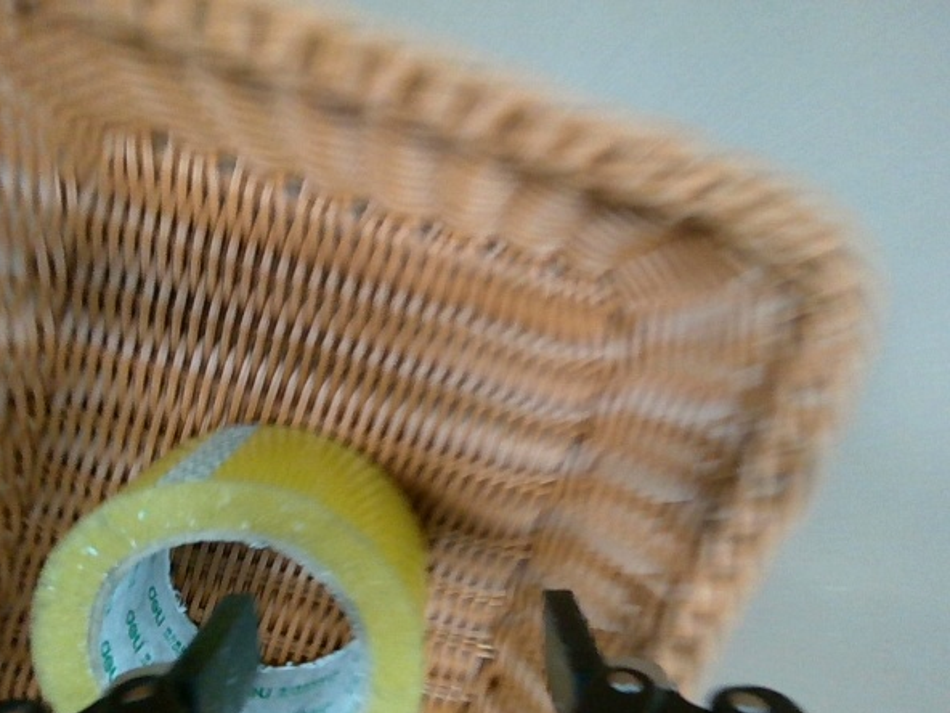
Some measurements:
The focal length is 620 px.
**Quick sanity check: is the tape at pixel (268, 514) closer than 2 cm to the end effector tips?**
No

